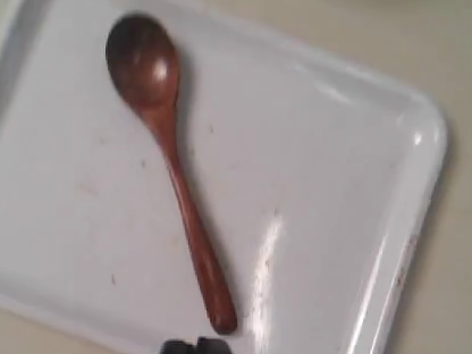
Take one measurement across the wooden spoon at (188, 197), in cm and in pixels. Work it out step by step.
Real size ~ 18.6 cm
Edges: (128, 16), (233, 332)
Size in the image = sqrt((233 - 128)**2 + (332 - 16)**2) = 333 px
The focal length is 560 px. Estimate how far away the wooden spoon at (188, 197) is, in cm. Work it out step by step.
Distance from the camera = focal length * real size / size in the image = 560 * 18.6 / 333 = 31.3 cm
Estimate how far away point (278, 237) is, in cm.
32.3
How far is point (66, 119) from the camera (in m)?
0.323
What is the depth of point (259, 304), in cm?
31.8
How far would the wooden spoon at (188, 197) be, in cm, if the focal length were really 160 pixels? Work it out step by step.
Distance from the camera = focal length * real size / size in the image = 160 * 18.6 / 333 = 8.9 cm
